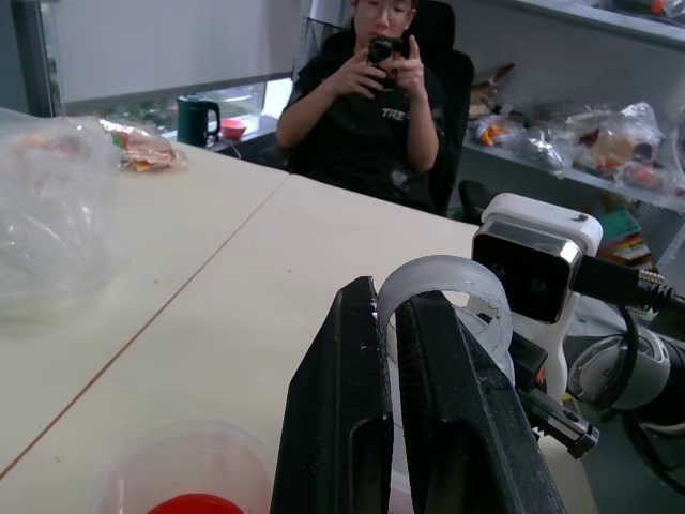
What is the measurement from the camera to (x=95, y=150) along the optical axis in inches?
16.21

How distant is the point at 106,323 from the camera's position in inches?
13.62

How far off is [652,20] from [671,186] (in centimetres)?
50.6

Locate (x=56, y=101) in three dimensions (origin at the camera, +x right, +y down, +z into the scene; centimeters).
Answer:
(-58.7, -32.6, 87.5)

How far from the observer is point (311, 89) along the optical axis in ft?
3.670

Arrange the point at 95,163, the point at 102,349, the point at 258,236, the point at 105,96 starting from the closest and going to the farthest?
the point at 102,349 → the point at 95,163 → the point at 258,236 → the point at 105,96

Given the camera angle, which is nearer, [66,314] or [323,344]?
[323,344]

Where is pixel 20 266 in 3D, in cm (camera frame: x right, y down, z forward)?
(-27.1, 0.7, 35.9)

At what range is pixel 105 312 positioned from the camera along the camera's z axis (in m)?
0.356

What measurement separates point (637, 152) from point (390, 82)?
94.0 cm

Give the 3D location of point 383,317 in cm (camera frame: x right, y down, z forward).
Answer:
(0.9, 1.2, 8.8)

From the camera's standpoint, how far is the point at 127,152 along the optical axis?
1.927 ft

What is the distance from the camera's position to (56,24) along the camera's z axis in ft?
2.710

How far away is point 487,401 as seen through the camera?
2.48 inches

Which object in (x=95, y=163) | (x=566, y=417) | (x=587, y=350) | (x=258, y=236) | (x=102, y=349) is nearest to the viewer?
(x=566, y=417)

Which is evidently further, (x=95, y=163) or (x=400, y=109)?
(x=400, y=109)

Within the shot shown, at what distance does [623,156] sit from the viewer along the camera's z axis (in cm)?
137.3

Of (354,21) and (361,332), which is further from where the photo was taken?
(354,21)

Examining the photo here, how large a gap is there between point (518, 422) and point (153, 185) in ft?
1.948

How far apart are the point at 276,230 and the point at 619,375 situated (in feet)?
1.309

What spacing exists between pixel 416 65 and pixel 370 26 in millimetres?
165

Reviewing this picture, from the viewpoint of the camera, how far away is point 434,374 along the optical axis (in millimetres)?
65

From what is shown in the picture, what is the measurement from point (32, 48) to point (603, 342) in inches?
41.43
